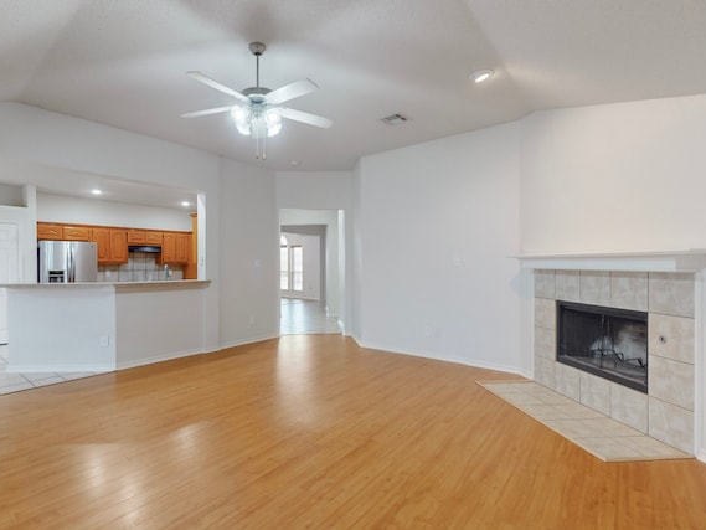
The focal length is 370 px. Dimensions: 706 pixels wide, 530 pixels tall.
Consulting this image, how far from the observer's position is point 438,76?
296 centimetres

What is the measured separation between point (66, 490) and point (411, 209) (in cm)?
426

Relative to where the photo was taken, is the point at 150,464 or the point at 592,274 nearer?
the point at 150,464

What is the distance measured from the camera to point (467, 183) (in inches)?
176

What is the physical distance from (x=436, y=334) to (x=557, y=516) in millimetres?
3007

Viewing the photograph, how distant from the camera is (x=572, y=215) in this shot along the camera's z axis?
3.34 m

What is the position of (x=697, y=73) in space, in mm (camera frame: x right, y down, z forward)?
(2110, -1168, 2196)

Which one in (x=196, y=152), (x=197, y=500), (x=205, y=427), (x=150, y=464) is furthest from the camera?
(x=196, y=152)

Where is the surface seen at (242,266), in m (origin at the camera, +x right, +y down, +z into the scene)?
(-1.70, 0.02, 5.80)

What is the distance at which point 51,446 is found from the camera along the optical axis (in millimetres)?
2609

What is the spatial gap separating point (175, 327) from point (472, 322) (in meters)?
3.84

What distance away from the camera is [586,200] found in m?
3.21

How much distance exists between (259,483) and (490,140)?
4011 mm

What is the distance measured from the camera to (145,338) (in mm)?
4722

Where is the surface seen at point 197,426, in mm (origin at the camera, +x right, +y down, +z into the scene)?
(-1183, 1235, 2889)

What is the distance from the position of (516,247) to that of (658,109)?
174cm

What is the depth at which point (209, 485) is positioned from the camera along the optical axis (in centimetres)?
213

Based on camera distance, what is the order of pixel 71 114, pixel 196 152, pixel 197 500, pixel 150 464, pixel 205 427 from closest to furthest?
pixel 197 500, pixel 150 464, pixel 205 427, pixel 71 114, pixel 196 152

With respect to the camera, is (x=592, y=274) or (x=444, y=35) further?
(x=592, y=274)

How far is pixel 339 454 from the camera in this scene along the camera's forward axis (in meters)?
2.43

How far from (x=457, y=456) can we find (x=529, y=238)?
2.42 m

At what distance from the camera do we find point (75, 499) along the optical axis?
2.02 metres
